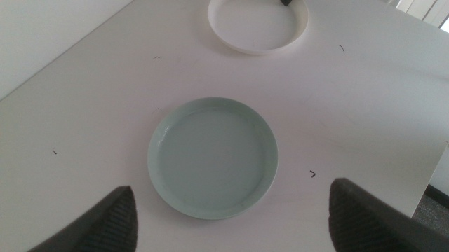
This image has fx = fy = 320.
The gap from the gripper tips to the mint green bowl near <212, 150> is around 37.0cm.
